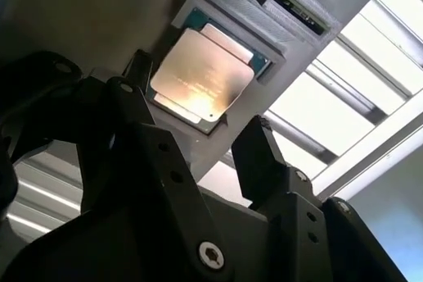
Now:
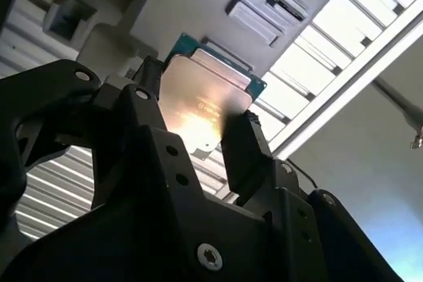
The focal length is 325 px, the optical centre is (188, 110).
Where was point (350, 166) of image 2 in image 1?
hidden
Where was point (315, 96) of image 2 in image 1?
[337, 157]
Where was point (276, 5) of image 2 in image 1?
[270, 1]
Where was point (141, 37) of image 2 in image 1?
hidden
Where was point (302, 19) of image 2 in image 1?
[323, 30]
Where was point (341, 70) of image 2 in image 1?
[385, 116]
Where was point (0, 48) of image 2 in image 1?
out of view
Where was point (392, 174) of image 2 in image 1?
[404, 193]
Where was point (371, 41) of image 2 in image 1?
out of view
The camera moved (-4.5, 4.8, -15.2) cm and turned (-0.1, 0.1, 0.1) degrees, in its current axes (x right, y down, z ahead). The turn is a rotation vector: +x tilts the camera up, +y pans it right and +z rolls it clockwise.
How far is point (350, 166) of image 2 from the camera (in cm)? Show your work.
Same point in image 1: hidden, so can't triangulate
Estimated depth ≈ 151.2 cm
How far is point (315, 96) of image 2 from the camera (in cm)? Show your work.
Same point in image 1: (337, 157)
Lens distortion: small
With the camera's turn undone = (337, 157) rotated by (0.1, -0.1, -0.1) degrees = (336, 156)
Disparity in y = 156 − 96 = 60 px
Pixels from centre = 156 − 110 = 46 px
Depth = (focal length × move down − pixels from centre × move ahead) ÷ disparity = (325 × 4.8 − 46 × (-15.2)) ÷ 60 = (1560 − (-699.2)) ÷ 60 = 2259.2 ÷ 60 = 37.7 cm
